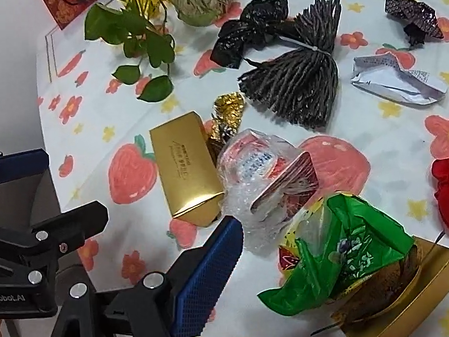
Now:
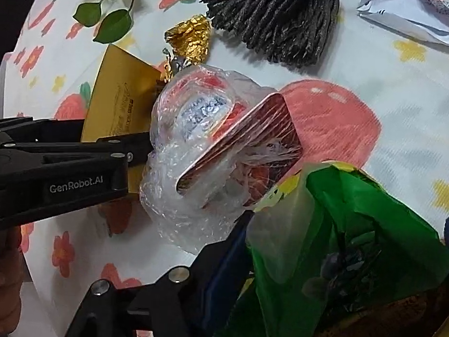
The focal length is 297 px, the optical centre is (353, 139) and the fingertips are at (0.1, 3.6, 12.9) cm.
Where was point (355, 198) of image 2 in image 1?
[353, 208]
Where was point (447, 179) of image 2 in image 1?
[417, 198]
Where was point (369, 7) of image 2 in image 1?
[359, 78]
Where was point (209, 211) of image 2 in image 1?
[265, 223]
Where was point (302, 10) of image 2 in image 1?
[311, 81]
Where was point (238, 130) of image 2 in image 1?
[285, 174]
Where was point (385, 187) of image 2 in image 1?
[372, 204]
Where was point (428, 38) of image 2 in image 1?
[402, 99]
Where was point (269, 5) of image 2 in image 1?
[289, 83]
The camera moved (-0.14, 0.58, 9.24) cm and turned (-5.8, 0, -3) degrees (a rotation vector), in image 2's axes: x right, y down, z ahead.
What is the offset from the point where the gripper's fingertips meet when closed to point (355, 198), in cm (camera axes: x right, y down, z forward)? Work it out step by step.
Match in image 1: (353, 208)
Lens distortion: too large to triangulate
Depth ≈ 8.8 cm
Right of the camera = (x - centre x) · depth / focal length = (355 - 353) · 8.8 / 297 = 0.1 cm
Down from the camera = (y - centre y) · depth / focal length = (198 - 139) · 8.8 / 297 = 1.7 cm
From the fingertips = (right, down, depth) - fingertips = (0.1, 1.7, 8.8) - (0.1, 3.6, 12.9) = (0.0, -1.9, -4.1) cm
If I closed now, would that point be between the fingertips? no
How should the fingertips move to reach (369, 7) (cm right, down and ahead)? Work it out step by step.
Match in image 1: (359, 78)
Lens distortion: too large to triangulate
Depth ≈ 21.6 cm
Right of the camera ≈ 1.3 cm
Down from the camera ≈ -10.3 cm
From the fingertips = (right, down, depth) - fingertips = (1.3, -10.3, 21.6) - (0.1, 3.6, 12.9) = (1.2, -13.9, 8.7) cm
If I closed now, would that point be between the fingertips? no
